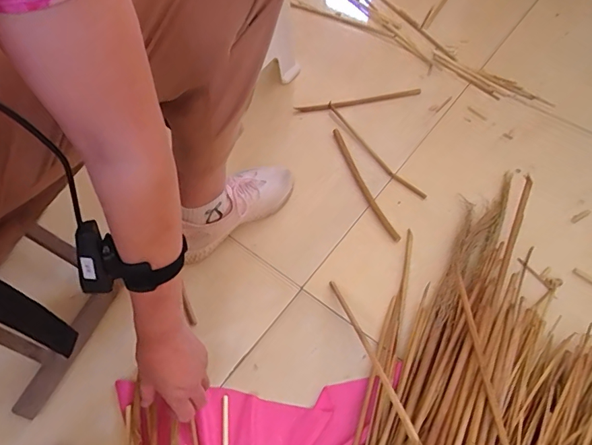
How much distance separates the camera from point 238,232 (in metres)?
0.70

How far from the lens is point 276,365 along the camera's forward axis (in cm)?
59.5

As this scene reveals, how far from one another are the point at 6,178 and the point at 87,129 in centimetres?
14.9

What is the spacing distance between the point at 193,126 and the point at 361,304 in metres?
0.35

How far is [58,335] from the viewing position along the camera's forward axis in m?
0.46

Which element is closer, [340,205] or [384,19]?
[340,205]

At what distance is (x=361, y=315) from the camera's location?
62.6 centimetres

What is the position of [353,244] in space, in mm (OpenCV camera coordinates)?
(98, 37, 717)

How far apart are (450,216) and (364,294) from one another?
217 mm

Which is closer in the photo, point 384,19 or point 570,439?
point 570,439

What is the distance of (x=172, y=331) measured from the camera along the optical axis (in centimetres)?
46.3

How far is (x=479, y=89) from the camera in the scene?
0.90 meters

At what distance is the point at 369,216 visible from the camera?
0.74 meters

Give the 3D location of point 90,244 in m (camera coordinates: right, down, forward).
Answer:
(-0.196, 0.021, 0.403)

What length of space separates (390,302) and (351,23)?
78.6 centimetres

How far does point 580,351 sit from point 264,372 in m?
0.43

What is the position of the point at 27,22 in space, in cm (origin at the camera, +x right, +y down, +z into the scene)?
(-14.2, -10.5, 22.4)

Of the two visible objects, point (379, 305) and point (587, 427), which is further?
point (379, 305)

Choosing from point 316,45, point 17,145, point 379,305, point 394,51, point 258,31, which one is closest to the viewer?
point 17,145

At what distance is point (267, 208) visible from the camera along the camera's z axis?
719 millimetres

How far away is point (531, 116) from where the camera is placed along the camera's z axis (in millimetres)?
855

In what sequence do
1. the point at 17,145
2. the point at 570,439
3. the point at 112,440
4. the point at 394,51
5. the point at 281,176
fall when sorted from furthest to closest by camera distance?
the point at 394,51 → the point at 281,176 → the point at 112,440 → the point at 570,439 → the point at 17,145

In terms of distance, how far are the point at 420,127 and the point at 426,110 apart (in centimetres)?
3.7
